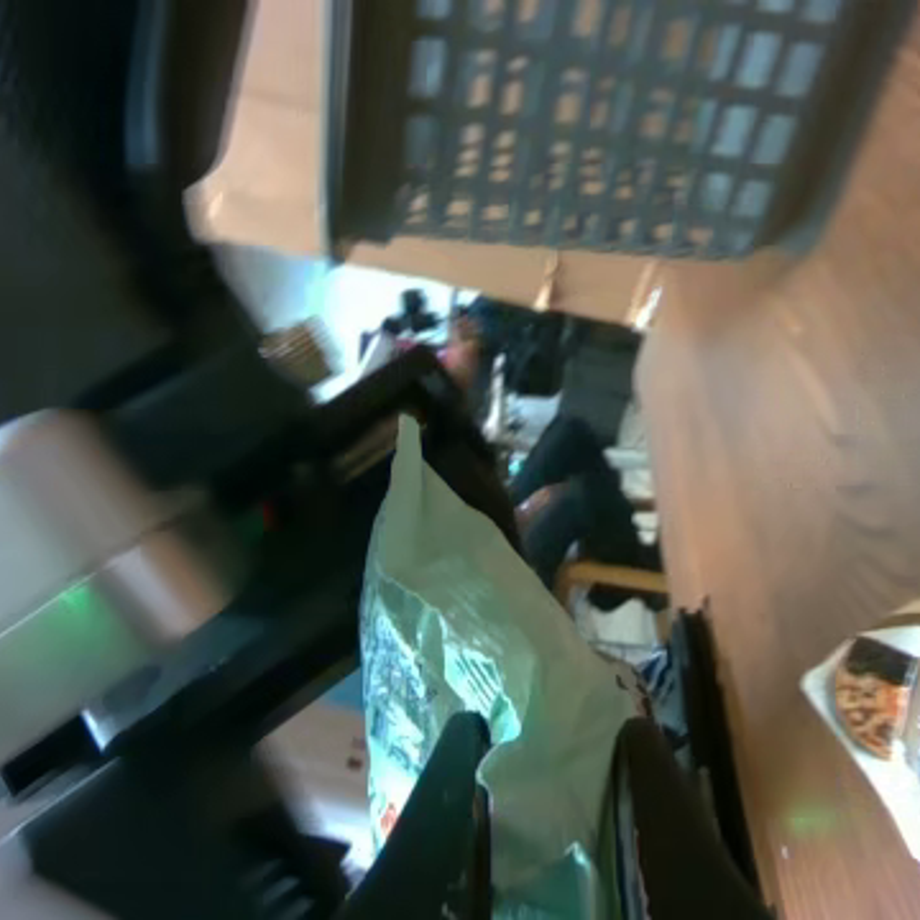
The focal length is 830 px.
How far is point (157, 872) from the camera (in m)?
0.12
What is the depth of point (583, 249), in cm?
48.1
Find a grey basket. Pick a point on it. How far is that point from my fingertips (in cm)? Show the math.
Where the fingertips would meet: pixel (582, 761), depth ~ 9.5 cm
Grey basket: pixel (617, 126), depth ~ 43.2 cm
Forward = object depth - fingertip depth = 43.2 - 9.5 = 33.7 cm
Right of the fingertips ~ 1.7 cm
Down from the fingertips ~ -20.6 cm
Total distance = sqrt(forward**2 + right**2 + down**2) = sqrt(33.7**2 + 1.7**2 + (-20.6)**2) = 39.5 cm
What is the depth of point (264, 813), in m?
0.14
